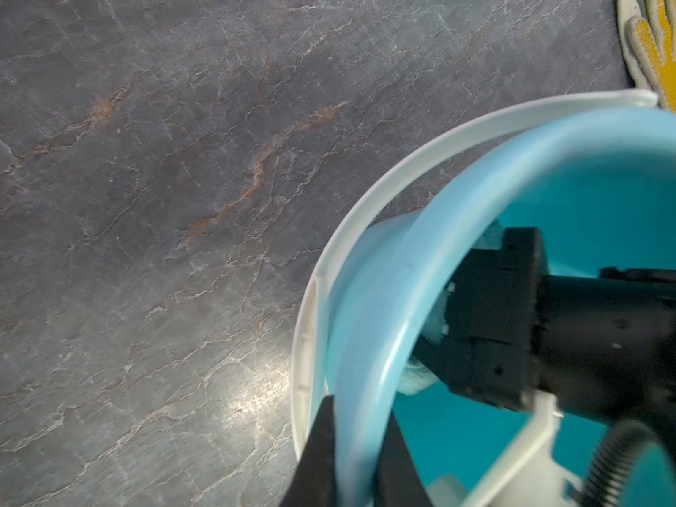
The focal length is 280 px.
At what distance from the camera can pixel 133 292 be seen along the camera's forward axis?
219 mm

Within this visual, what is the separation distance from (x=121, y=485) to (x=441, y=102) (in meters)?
0.407

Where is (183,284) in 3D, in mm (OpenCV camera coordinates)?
(-120, 22, 227)

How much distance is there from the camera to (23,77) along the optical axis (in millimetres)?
199

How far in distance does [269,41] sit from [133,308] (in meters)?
0.226

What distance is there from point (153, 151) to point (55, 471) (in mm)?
226

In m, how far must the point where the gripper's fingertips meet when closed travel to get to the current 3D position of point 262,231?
0.171

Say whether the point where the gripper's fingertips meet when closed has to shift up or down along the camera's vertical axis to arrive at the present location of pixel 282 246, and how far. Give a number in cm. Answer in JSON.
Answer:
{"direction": "up", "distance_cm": 5.5}

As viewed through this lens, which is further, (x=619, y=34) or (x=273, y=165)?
(x=619, y=34)

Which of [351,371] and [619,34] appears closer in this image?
[351,371]

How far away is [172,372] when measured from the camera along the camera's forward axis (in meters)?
0.226

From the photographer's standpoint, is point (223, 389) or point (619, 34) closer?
point (223, 389)

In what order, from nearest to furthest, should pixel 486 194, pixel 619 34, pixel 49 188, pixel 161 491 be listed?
pixel 486 194 < pixel 49 188 < pixel 161 491 < pixel 619 34

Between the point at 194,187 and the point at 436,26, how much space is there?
0.267m

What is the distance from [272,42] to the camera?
237 millimetres

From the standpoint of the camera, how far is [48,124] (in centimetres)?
20.3

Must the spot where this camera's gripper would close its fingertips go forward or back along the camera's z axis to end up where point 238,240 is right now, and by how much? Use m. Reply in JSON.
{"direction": "forward", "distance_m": 0.139}

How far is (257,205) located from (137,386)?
0.517 feet

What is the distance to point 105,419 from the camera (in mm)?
217

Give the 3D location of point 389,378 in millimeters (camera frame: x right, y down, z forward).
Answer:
(12, 26, 63)

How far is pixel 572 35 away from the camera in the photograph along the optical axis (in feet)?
1.042

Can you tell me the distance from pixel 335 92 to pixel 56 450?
334mm

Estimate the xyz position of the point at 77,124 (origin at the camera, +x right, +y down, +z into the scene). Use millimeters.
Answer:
(-186, -86, 207)

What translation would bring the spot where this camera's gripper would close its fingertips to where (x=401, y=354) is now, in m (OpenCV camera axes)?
(0.011, -0.028, -0.032)

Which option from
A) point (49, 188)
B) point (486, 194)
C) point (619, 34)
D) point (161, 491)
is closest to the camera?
point (486, 194)

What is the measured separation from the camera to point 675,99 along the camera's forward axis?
1.136 ft

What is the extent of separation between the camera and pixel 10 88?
198 mm
